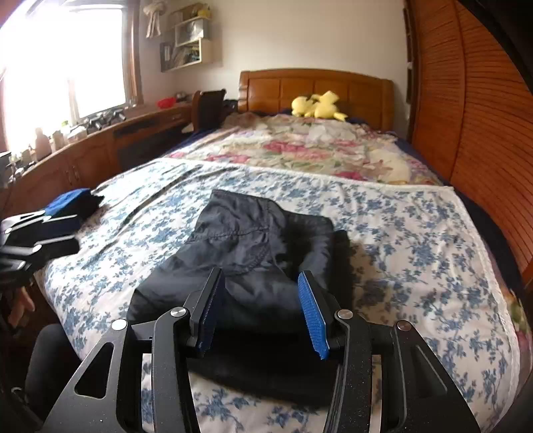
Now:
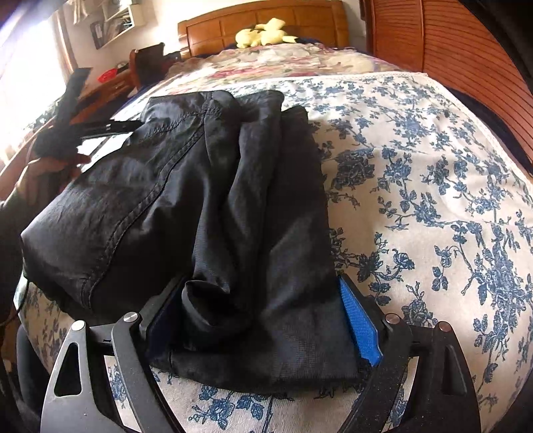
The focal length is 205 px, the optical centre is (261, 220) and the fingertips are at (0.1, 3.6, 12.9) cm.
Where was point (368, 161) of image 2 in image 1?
[383, 290]
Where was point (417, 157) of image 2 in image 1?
[416, 289]
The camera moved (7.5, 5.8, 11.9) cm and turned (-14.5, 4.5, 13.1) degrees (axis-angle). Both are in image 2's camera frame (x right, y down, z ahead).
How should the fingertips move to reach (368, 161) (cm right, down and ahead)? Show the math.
In image 1: (383, 290)
Lens distortion: too large to triangulate
Depth ≈ 19.1 cm
Right of the camera ≈ 11.5 cm
Down from the camera ≈ -6.3 cm
From the fingertips = (right, down, depth) - fingertips = (11.5, -6.3, 19.1) - (0.1, 3.6, 12.9) = (11.4, -9.9, 6.2) cm
Between the fingers? no
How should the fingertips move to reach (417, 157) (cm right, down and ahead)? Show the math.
In image 1: (416, 289)
Lens distortion: too large to triangulate
Depth ≈ 17.6 cm
Right of the camera ≈ 17.9 cm
Down from the camera ≈ -7.2 cm
From the fingertips = (right, down, depth) - fingertips = (17.9, -7.2, 17.6) - (0.1, 3.6, 12.9) = (17.8, -10.8, 4.7) cm
Between the fingers? no
